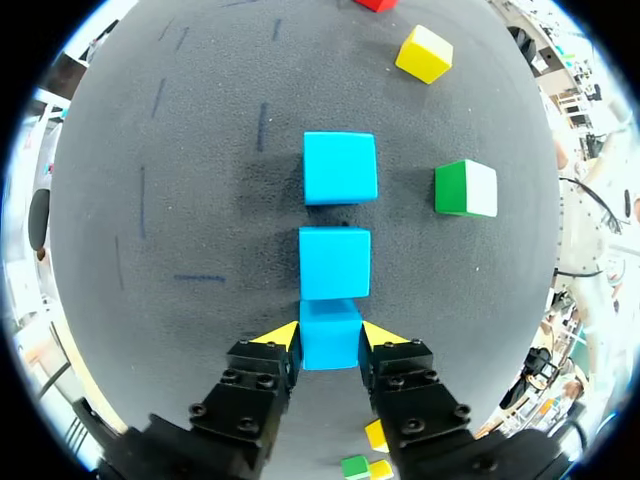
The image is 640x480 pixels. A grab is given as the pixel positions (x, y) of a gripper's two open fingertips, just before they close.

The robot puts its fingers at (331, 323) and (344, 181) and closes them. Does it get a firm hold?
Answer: No

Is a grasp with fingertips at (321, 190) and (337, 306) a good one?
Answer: No

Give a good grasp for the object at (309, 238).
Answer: [[279, 258], [377, 255]]

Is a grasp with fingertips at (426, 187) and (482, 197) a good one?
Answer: Yes

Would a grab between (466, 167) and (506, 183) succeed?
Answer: No

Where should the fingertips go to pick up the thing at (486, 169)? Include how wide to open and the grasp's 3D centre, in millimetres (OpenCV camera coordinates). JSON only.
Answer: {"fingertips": [[452, 240], [457, 145]], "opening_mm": 65, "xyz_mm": [83, -34, 116]}

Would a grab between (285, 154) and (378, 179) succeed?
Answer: Yes

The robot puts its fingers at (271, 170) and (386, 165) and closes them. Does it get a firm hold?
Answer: Yes

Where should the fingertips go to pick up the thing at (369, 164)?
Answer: [[280, 177], [380, 176]]

